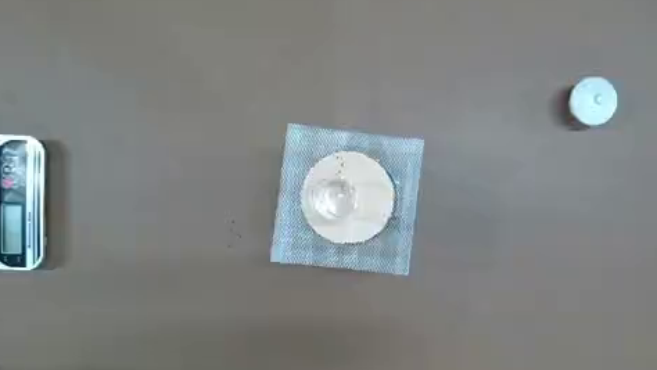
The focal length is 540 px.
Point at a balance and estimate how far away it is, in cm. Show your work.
Pixel: (0, 166)
Endpoints: (2, 135), (2, 269)
Span in pixels = 269 - 135 = 134 px
Actual span: about 14.7 cm
Distance = focal length * actual span / span in pixels = 540 * 14.7 / 134 = 59.2 cm
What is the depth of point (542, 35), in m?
0.601
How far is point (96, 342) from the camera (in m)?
0.615
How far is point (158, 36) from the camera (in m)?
0.599
